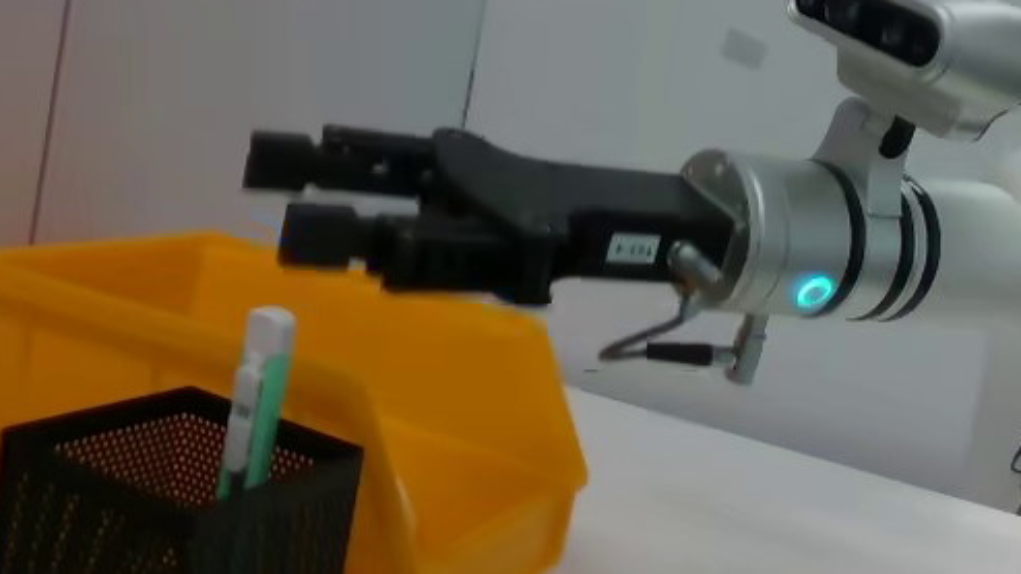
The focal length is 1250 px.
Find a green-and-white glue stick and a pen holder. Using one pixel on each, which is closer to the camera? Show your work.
Green-and-white glue stick: at (257, 397), depth: about 38.9 cm
Pen holder: at (110, 513), depth: about 33.2 cm
Compare the depths: 33.2 < 38.9
Answer: pen holder
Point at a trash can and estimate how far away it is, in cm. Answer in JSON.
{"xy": [463, 409], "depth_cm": 55.7}
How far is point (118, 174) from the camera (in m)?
0.610
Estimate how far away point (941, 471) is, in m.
0.870
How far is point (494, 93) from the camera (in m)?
0.947
